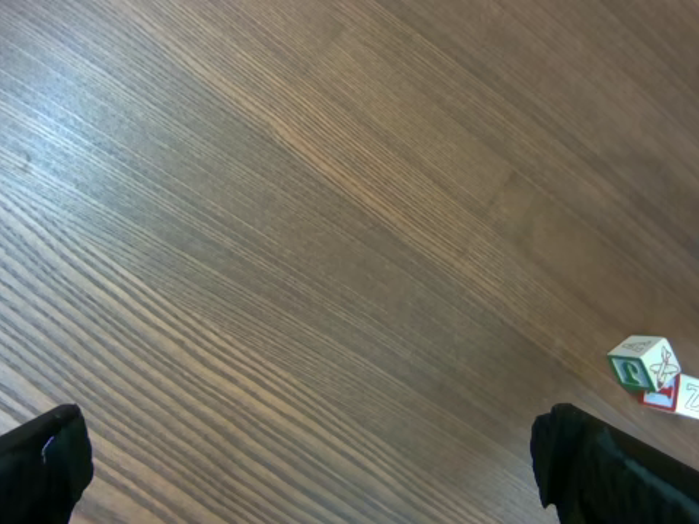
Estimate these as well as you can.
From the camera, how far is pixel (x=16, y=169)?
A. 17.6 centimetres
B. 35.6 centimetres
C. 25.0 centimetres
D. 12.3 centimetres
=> C.
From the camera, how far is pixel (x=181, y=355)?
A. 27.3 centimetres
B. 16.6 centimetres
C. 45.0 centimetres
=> A.
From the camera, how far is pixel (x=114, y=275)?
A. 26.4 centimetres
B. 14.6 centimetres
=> A.
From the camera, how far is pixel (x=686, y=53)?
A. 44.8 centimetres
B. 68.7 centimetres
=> A.
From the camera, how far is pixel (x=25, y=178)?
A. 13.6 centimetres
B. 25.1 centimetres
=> B.
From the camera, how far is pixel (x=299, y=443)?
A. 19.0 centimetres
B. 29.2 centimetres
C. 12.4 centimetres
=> B.
